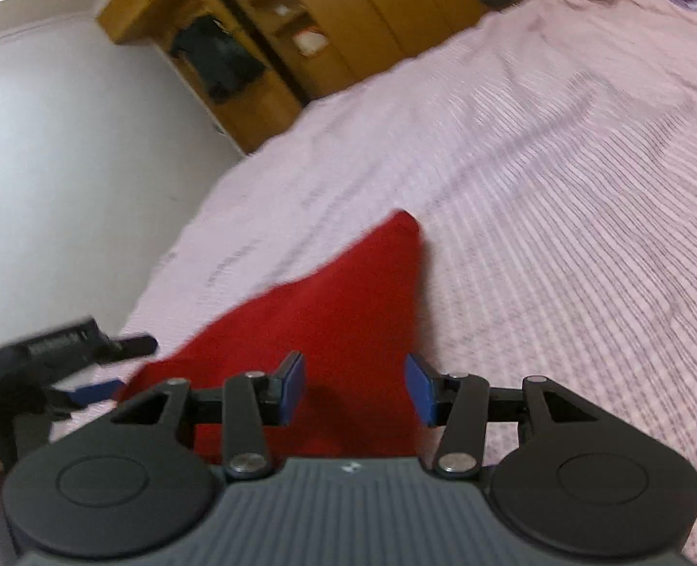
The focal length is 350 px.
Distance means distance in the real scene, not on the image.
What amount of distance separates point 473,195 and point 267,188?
626 mm

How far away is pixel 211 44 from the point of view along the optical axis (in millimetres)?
2324

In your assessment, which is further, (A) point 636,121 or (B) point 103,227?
(B) point 103,227

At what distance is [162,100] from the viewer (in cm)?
253.6

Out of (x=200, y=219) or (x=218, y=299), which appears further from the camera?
(x=200, y=219)

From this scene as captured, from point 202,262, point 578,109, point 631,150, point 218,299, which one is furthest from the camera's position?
point 202,262

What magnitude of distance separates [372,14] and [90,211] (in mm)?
2227

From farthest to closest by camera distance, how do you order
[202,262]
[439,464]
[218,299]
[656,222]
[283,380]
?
[202,262], [218,299], [656,222], [283,380], [439,464]

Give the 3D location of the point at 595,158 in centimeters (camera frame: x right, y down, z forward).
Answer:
(23.7, -11.8, 27.1)

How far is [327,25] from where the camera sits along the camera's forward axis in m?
2.053

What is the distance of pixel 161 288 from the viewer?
84.1 centimetres

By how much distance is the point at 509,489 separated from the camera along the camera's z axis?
0.158 ft

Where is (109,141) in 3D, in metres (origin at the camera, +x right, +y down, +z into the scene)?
(-1.675, -0.979, 1.969)

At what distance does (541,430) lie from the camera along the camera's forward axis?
2.49 inches

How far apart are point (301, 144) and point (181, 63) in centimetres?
280.9

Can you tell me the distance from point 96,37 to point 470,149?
3381mm

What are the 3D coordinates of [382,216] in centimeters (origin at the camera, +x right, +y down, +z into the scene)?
(4.1, -8.0, 42.5)

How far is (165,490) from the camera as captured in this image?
0.046m

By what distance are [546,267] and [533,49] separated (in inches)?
23.55

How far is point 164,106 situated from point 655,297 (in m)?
3.357

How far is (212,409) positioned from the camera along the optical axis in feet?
0.288

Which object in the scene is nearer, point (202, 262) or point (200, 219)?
point (202, 262)

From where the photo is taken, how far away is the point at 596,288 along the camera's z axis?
0.649ft
